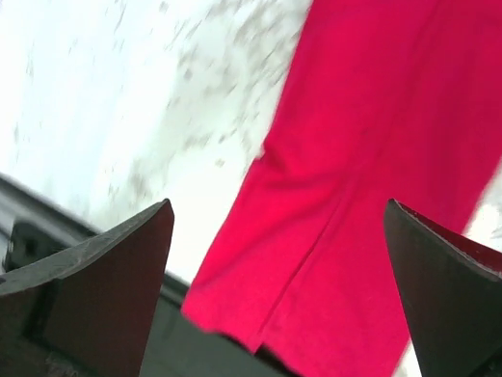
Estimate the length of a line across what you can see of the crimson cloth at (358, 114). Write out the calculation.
Physical size ≈ 19.6 cm
Opposite edges: (287, 81), (491, 175)
Size in the image = √((491 - 287)² + (175 - 81)²) = 225 px
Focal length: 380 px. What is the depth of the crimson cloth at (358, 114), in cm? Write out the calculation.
Depth = focal length × physical size / size in the image = 380 × 19.6 / 225 = 33.1 cm
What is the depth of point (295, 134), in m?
0.36
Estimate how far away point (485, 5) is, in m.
0.30
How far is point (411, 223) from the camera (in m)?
0.12
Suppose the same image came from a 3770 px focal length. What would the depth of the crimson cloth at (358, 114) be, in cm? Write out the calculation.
Depth = focal length × physical size / size in the image = 3770 × 19.6 / 225 = 328.4 cm
